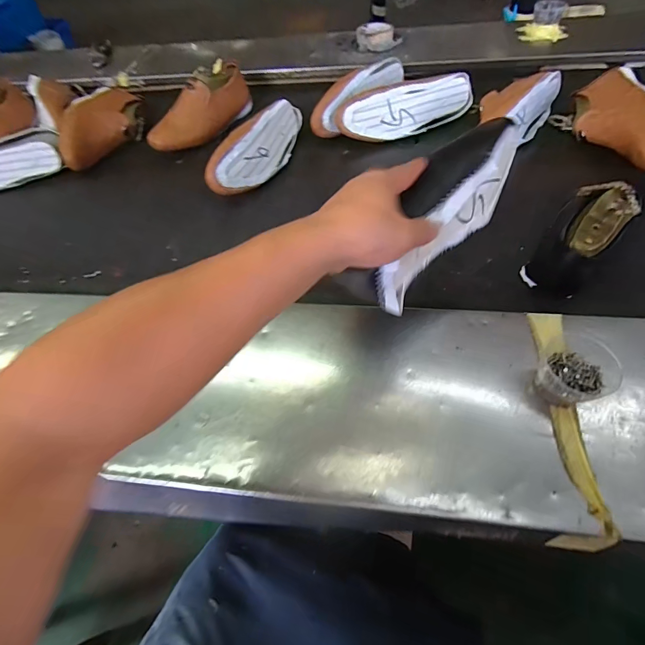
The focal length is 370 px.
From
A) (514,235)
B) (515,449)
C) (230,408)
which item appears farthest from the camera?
(514,235)

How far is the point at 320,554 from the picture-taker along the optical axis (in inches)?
18.57

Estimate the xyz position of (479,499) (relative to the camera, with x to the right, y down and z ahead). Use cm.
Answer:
(13.8, 15.6, 32.5)

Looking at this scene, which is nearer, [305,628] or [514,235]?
[305,628]

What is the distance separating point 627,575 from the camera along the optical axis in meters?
0.790

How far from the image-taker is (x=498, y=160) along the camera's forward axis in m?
0.373

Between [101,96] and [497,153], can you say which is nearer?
[497,153]

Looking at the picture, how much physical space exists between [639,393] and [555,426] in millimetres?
95

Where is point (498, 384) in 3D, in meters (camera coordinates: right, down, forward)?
(0.180, 0.063, 0.378)

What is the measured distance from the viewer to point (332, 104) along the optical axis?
0.701 meters

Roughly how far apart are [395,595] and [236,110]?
894 millimetres

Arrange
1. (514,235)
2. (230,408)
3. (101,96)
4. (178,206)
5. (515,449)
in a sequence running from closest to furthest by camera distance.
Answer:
(515,449) < (230,408) < (514,235) < (178,206) < (101,96)

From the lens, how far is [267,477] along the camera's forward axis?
352 mm

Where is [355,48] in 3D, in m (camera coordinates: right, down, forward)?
(0.080, -0.672, 0.905)

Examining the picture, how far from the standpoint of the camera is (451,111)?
719mm

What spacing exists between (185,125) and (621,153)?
768 mm

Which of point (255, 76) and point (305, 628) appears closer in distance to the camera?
point (305, 628)

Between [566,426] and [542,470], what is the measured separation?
2.01 inches

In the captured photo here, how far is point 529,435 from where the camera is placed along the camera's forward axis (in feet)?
1.138

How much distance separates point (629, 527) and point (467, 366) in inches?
7.07

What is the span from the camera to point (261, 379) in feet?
1.342

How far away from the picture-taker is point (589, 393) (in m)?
0.336

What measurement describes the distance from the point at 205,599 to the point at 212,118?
2.664ft
